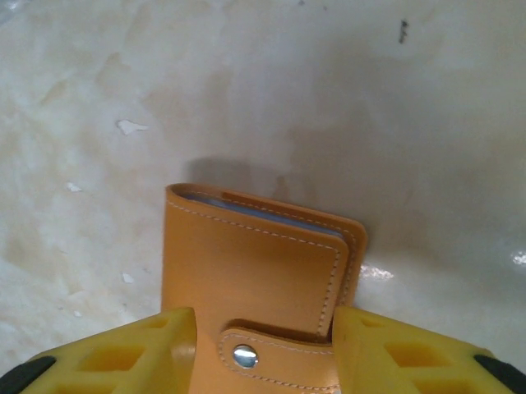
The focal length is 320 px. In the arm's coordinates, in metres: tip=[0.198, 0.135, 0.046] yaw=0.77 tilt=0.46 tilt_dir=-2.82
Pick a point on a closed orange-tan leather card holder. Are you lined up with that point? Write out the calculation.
Closed orange-tan leather card holder: pixel (255, 263)
Going straight down, the gripper lands at: (287, 290)
Gap right in the picture ≈ -0.011 m
Gap up in the picture ≈ 0.008 m
Picture right, in the arm's axes = (cos(yaw), sin(yaw)) = (cos(0.77), sin(0.77)) = (0.718, 0.696)
Picture up, in the arm's axes = (-sin(yaw), cos(yaw)) = (-0.696, 0.718)
Move = gap right × picture right + gap up × picture up = -0.011 × (0.718, 0.696) + 0.008 × (-0.696, 0.718) = (-0.013, -0.002) m
Goal = tip + move = (0.198, 0.135) + (-0.013, -0.002) = (0.185, 0.133) m
Distance to move = √((-0.013)² + (-0.002)²) = 0.013 m
Lined up (within 0.02 m)? 0.013 < 0.02, so yes
